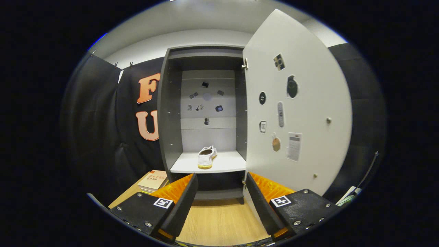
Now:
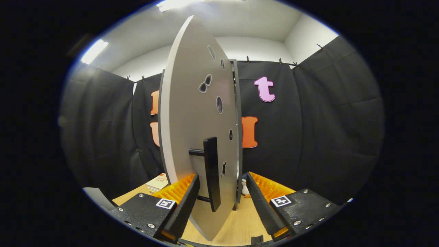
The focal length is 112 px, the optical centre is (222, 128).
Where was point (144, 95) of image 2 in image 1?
[131, 82]
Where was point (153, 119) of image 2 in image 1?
[139, 108]
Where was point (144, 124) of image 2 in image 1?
[129, 114]
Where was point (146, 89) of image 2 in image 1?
[134, 76]
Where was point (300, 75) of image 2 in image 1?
hidden
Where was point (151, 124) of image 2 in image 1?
[138, 114]
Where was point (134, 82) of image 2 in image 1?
[121, 69]
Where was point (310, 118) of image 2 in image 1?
hidden
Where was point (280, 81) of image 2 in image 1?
hidden
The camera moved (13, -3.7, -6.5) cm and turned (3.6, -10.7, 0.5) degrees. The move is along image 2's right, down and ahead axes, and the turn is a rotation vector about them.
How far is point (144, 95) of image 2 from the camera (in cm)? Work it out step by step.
Same point in image 1: (131, 82)
Lens distortion: too large to triangulate
Estimated depth ≈ 106.7 cm
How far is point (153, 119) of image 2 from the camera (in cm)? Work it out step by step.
Same point in image 1: (139, 108)
Lens distortion: too large to triangulate
Estimated depth ≈ 103.7 cm
